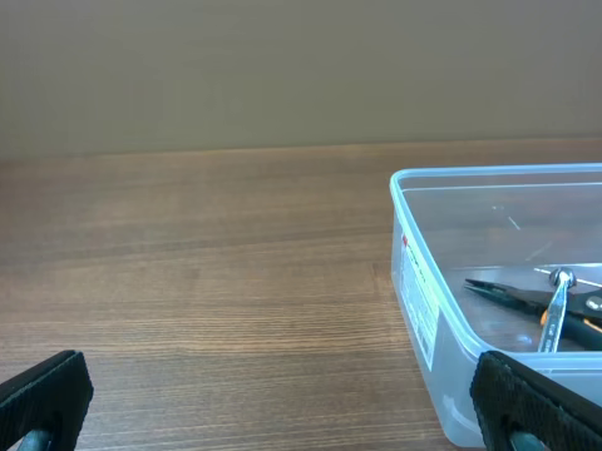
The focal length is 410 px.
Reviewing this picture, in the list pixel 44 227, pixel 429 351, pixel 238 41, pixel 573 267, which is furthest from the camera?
pixel 238 41

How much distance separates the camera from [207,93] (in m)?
0.57

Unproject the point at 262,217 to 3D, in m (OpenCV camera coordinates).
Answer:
(-0.043, -0.009, 0.455)

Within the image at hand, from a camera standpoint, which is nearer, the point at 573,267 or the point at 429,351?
the point at 429,351

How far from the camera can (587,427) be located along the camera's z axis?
6.2 cm

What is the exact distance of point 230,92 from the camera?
0.57m

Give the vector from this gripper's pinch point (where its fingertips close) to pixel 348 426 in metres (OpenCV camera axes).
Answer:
(0.034, 0.092, 0.159)

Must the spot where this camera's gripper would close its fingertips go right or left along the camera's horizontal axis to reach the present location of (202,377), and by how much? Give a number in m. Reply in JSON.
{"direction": "left", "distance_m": 0.065}

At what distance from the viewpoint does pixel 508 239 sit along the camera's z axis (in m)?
0.36

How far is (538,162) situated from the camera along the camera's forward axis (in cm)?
56.2

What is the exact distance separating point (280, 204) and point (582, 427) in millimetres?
421

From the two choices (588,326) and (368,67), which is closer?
(588,326)

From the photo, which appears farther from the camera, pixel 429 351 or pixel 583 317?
pixel 583 317

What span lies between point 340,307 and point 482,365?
24.9 centimetres

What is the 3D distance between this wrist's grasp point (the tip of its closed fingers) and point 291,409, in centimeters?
18.9

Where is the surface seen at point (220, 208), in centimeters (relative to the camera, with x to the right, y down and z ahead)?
(-9.4, -2.0, 47.1)

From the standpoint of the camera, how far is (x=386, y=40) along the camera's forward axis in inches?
21.60

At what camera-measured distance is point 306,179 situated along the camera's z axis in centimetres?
52.8

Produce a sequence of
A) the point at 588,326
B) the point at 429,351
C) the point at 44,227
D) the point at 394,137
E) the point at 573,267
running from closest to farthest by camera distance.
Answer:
the point at 429,351 < the point at 588,326 < the point at 573,267 < the point at 44,227 < the point at 394,137

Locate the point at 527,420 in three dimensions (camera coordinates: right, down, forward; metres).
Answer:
(0.042, 0.036, 0.077)

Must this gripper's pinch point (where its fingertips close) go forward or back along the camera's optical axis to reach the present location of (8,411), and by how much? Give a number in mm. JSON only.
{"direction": "back", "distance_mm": 28}

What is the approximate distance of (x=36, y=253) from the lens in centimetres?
40.3

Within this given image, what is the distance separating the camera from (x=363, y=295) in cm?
35.1

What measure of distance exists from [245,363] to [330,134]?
412 millimetres

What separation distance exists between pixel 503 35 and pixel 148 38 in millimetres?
474

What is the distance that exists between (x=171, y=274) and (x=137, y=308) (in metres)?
0.05

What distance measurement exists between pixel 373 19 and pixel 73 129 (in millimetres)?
453
